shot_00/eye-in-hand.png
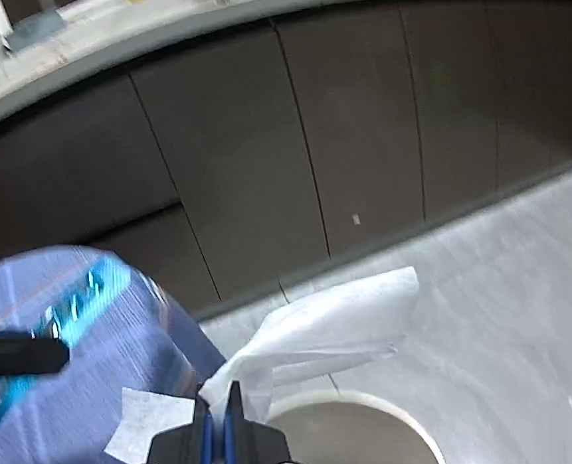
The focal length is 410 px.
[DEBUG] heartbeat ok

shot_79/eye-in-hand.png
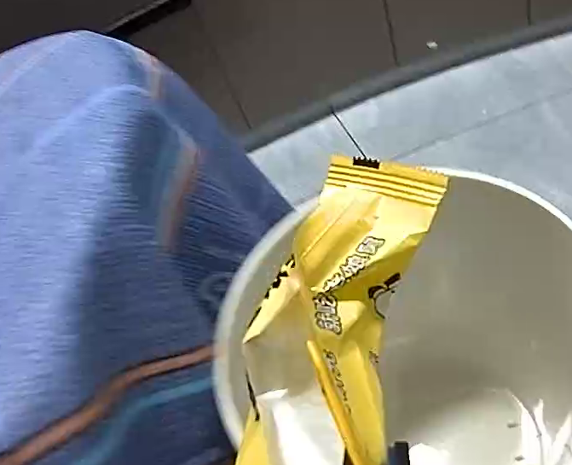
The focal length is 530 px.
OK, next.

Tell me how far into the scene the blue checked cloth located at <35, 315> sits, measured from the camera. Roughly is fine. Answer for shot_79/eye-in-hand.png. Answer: about 17 cm
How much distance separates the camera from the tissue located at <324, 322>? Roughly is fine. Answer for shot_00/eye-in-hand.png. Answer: about 13 cm
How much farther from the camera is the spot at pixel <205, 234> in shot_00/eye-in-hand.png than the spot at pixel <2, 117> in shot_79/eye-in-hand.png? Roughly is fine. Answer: 70 cm
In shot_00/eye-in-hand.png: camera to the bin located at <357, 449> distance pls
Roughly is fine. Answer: about 35 cm
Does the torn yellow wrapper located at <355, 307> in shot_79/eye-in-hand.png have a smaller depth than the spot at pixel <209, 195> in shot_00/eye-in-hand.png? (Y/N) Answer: Y
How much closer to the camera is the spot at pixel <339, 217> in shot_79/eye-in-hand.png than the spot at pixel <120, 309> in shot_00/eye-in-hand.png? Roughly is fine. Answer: 18 cm
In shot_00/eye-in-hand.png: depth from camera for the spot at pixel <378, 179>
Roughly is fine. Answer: about 110 cm
